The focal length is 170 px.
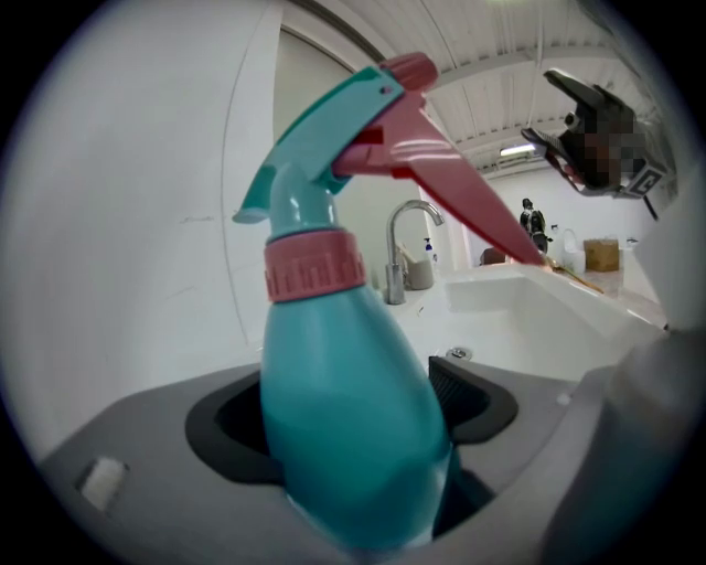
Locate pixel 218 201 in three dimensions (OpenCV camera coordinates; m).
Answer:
(-0.206, -0.122, 0.197)

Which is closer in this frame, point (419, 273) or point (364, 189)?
point (419, 273)

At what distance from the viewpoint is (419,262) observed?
537 millimetres

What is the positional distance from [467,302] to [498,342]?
0.220 metres

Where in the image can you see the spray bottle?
[354,430]

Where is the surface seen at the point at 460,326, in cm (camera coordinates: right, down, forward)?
(35.8, 15.0, 49.7)

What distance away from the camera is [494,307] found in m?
0.516

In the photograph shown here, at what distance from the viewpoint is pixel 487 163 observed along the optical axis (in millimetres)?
2820

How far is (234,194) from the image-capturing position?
0.704 ft

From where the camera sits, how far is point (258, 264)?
24.3cm

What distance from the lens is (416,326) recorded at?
0.396 meters

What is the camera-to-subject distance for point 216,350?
182mm

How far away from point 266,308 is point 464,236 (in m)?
3.193

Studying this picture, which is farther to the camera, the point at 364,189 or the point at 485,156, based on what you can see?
the point at 485,156

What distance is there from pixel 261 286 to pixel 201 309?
95 mm

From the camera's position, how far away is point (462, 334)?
0.448m

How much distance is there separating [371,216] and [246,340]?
71.9cm

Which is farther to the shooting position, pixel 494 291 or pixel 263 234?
pixel 494 291
